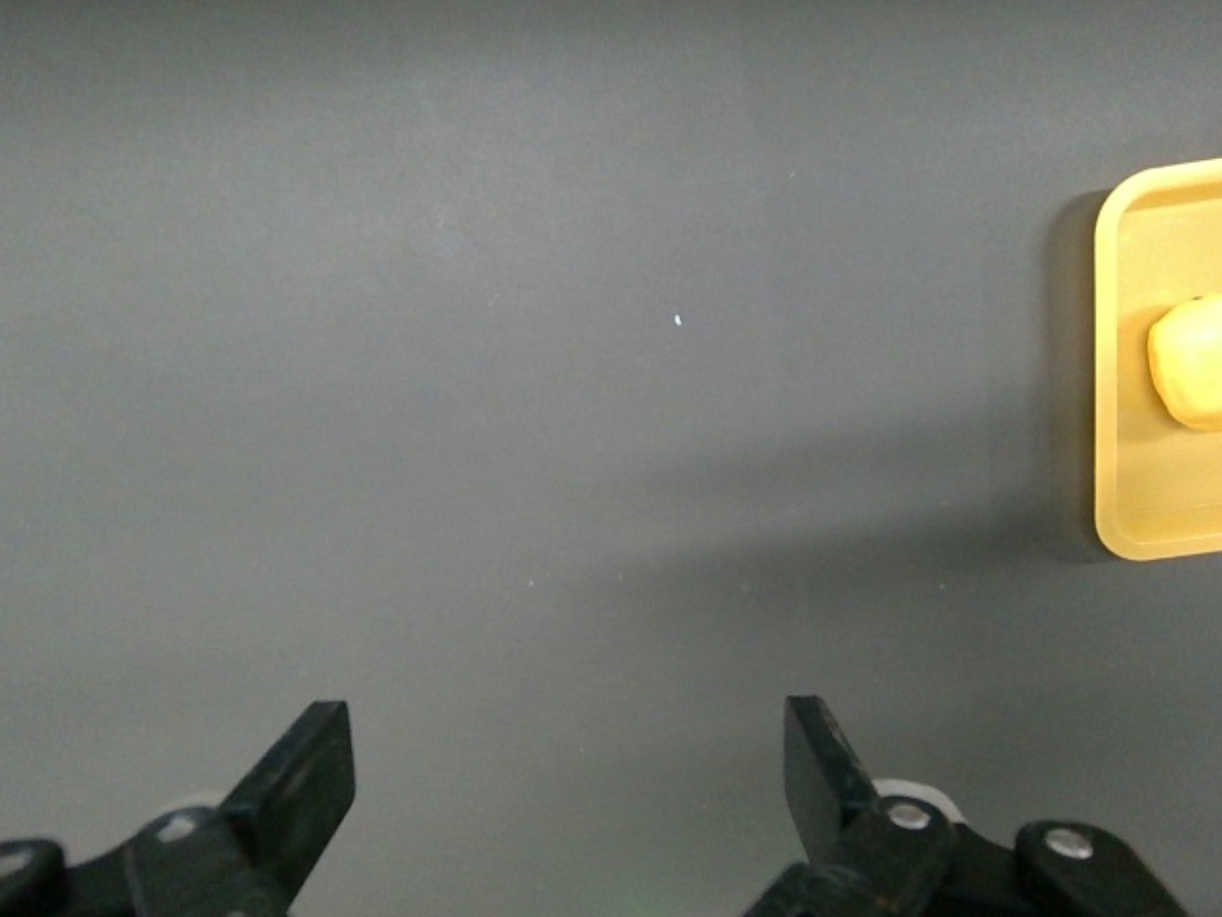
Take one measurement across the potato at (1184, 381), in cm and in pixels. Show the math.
True span: about 8.1 cm
Edges: (1184, 302), (1184, 425)
Span in the image = 425 - 302 = 123 px
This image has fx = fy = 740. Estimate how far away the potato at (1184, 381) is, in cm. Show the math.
Distance = focal length * true span / span in the image = 740 * 8.1 / 123 = 48.7 cm
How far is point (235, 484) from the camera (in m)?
0.54
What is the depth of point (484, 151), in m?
0.49
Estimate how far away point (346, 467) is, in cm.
53.9
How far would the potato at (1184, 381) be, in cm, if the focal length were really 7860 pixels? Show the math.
Distance = focal length * true span / span in the image = 7860 * 8.1 / 123 = 517.6 cm
